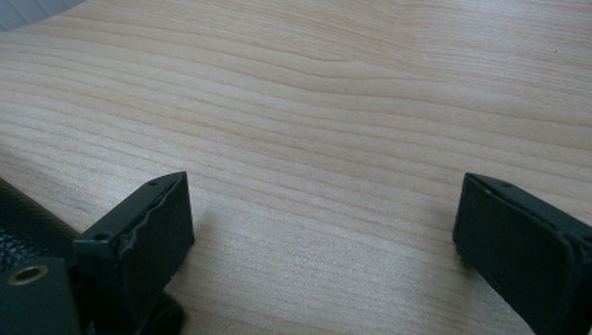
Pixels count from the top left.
Please identify which of the spot at (35, 31) and the spot at (478, 182) is nearest the camera.
Answer: spot at (478, 182)
The spot at (212, 278) and the spot at (441, 55): which is further from the camera?
Answer: spot at (441, 55)
What's the distance to the spot at (467, 203) from the camera position? [centimetres] Just the number.
Answer: 7.9
